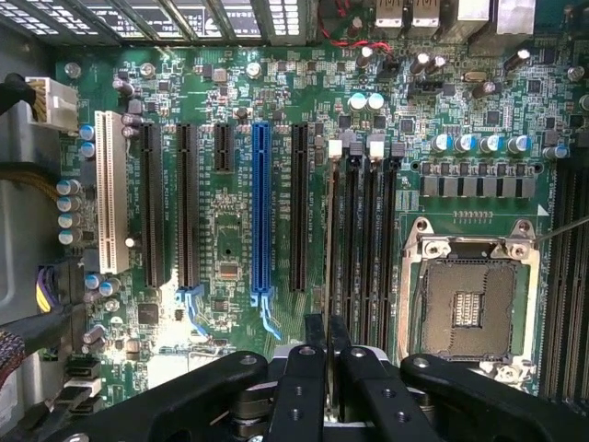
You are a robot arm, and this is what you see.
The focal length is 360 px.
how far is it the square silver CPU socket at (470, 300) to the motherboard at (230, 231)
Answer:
14.0 centimeters
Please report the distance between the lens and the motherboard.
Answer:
20.2 centimeters
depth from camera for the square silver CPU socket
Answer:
20.2 centimeters
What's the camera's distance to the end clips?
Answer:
18.0 centimeters
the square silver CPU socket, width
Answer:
7.5 centimeters
